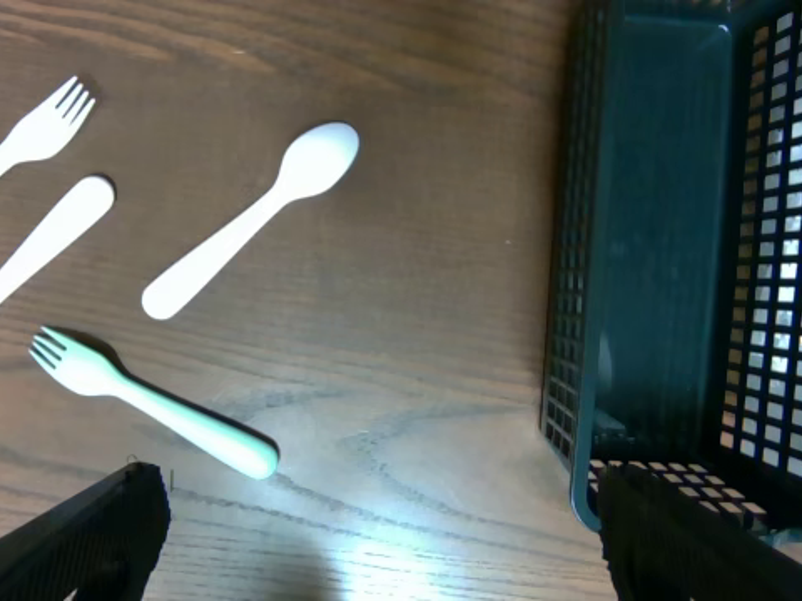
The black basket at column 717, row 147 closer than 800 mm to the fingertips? yes
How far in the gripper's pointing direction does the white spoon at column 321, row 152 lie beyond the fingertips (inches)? roughly 9.7 in
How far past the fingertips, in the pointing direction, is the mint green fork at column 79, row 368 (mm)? roughly 189 mm
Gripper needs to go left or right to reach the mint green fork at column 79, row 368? left
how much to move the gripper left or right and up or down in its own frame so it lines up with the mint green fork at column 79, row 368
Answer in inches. left: 6.7 in, down: 3.9 in
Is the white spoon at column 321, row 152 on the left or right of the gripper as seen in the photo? left
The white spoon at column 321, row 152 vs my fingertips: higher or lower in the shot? higher
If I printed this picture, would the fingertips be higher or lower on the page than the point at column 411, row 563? higher
